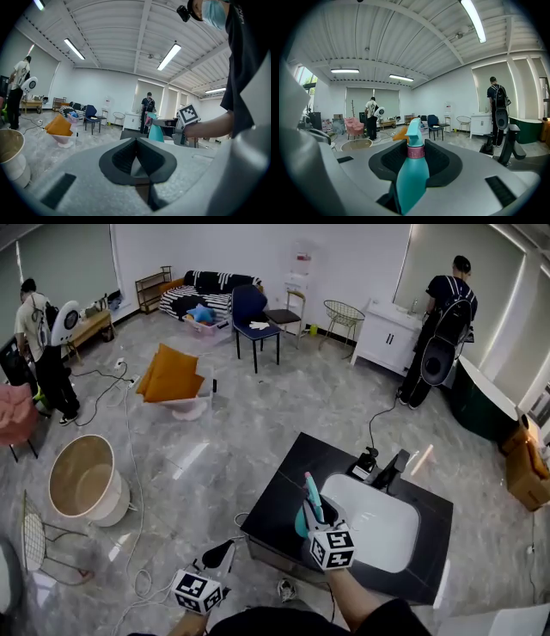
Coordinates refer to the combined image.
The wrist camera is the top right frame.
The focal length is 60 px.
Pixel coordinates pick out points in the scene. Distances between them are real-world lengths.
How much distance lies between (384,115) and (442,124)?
11.492 feet

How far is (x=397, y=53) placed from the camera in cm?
170.2

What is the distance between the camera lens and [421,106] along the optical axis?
13.973 ft

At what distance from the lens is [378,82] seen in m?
3.631

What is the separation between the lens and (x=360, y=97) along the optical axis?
3146 mm

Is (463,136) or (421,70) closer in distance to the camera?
(463,136)

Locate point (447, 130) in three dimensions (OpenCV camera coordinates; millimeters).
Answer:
(1368, 943, 2499)

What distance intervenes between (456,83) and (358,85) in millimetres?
5258

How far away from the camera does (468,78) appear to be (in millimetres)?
2002

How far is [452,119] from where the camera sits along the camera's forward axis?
2.637 meters

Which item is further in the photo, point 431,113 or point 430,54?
point 431,113

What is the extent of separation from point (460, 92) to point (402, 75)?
2973mm

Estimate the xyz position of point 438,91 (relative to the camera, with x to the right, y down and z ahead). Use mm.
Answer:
(1218, -898, 3212)

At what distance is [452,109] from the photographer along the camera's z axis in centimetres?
264.4

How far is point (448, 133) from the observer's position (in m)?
2.396

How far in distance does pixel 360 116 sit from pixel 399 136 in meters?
2.564

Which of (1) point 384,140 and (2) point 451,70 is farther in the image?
(2) point 451,70
